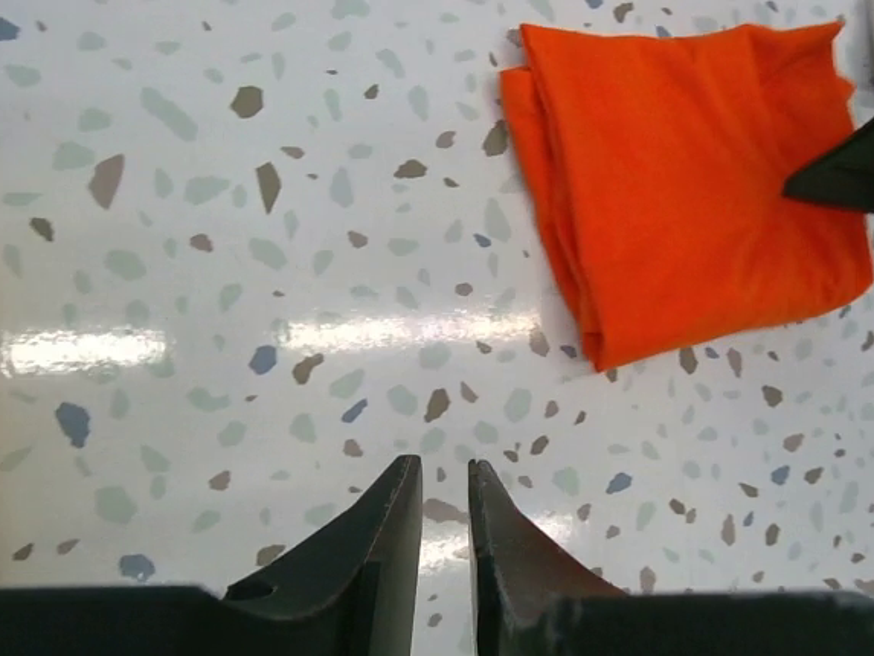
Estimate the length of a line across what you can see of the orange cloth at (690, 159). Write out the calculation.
Actual span ~ 19.2 cm
Opposite edges: (666, 40), (725, 333)
Span in the image = sqrt((725 - 666)**2 + (333 - 40)**2) = 299 px
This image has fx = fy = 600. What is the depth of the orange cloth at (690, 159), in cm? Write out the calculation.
Depth = focal length * actual span / span in the image = 600 * 19.2 / 299 = 38.5 cm
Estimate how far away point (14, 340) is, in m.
0.266
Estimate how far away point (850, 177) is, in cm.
36.3
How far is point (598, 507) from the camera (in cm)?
36.7
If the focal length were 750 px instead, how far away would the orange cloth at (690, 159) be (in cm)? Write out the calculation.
Depth = focal length * actual span / span in the image = 750 * 19.2 / 299 = 48.2 cm
